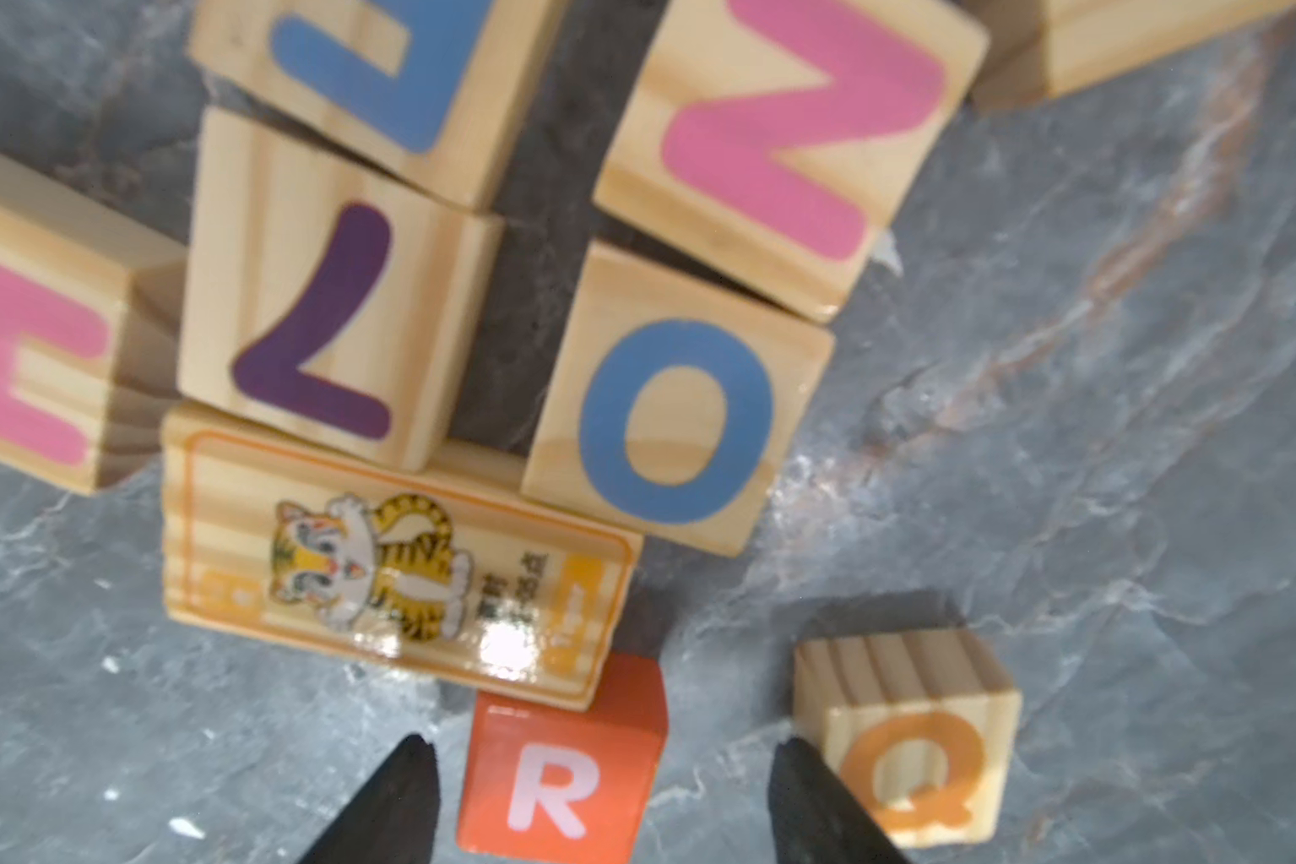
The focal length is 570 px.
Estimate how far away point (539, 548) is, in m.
0.074
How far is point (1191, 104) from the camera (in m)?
0.069
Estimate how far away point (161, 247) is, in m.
0.069
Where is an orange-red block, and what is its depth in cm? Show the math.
Position in the image: (560, 769)
Endpoints: (471, 742), (656, 769)
Apparent size = sqrt((656 - 471)**2 + (769 - 742)**2) = 187 px
Real size ~ 2.8 cm
Depth = focal length * real size / apparent size = 570 * 2.8 / 187 = 8.5 cm
